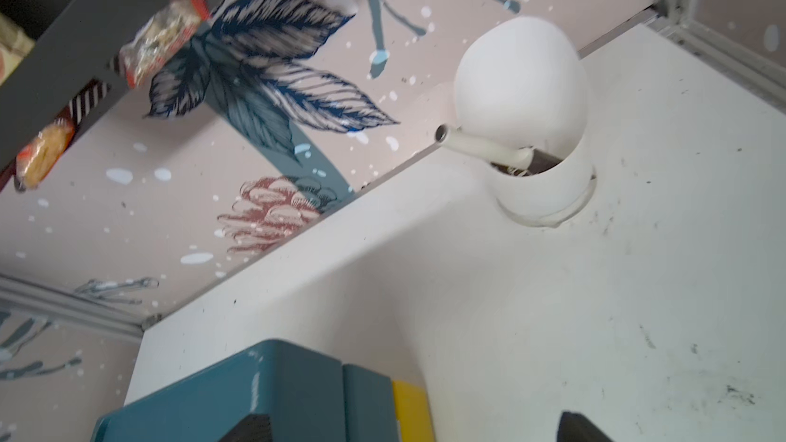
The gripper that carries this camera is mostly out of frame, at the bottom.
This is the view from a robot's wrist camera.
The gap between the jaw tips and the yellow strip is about 24.7 cm.
